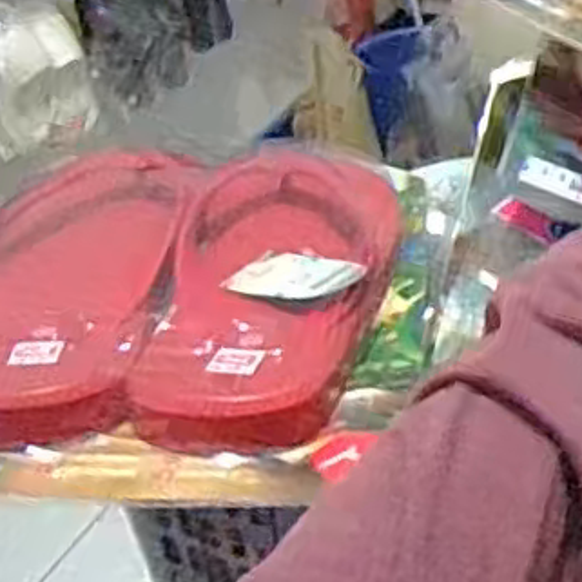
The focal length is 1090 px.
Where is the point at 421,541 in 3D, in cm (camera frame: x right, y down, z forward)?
(3.4, 6.4, 28.7)

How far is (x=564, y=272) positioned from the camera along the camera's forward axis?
0.341 metres

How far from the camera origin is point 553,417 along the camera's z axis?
31.8cm

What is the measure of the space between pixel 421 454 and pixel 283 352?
0.152 meters

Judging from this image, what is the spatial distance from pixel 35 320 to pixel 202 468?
0.460ft

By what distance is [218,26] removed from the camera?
2590mm

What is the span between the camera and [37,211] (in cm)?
57.4

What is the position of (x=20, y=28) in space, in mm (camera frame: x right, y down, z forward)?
(-463, -453, 1864)

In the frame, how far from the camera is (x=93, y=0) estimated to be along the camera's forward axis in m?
2.074

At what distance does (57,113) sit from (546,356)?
1764 millimetres

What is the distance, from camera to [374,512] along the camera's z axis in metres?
0.294

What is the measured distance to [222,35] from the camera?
2601 millimetres

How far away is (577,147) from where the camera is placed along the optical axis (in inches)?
18.78

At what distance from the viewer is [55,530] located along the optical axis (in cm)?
199.7

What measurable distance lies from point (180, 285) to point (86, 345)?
0.065 meters

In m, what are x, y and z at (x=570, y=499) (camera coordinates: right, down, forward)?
(0.083, 0.061, 0.324)
